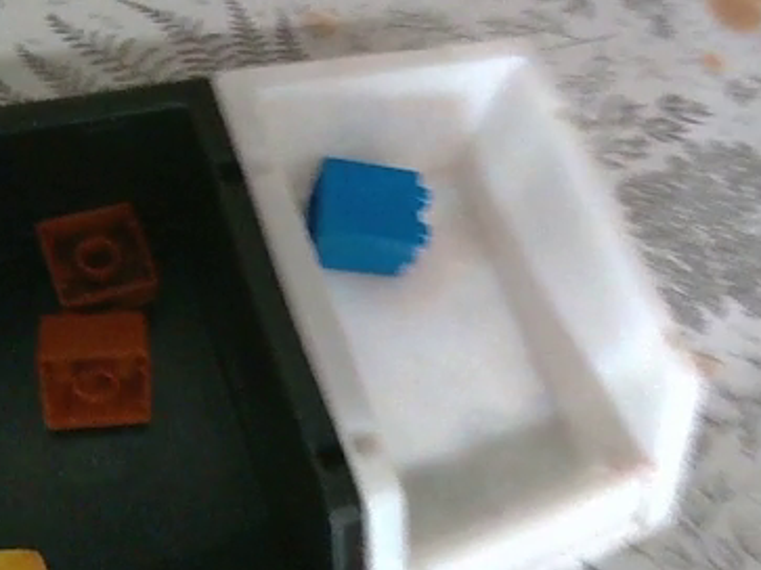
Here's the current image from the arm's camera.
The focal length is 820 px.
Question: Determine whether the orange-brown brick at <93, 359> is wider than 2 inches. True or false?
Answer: False.

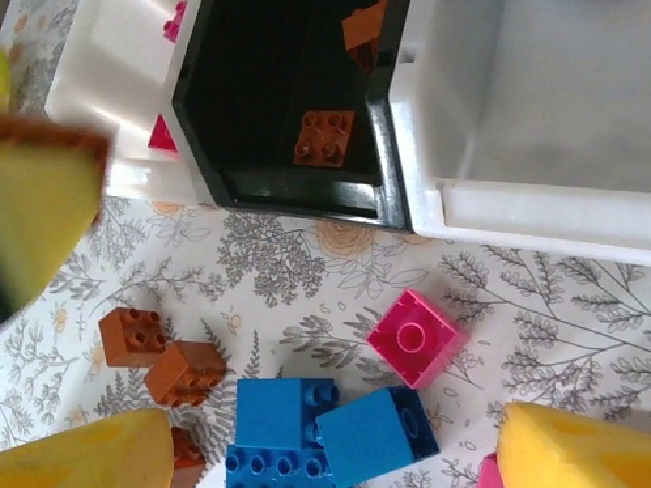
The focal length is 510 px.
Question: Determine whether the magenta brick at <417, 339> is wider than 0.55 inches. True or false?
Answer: True.

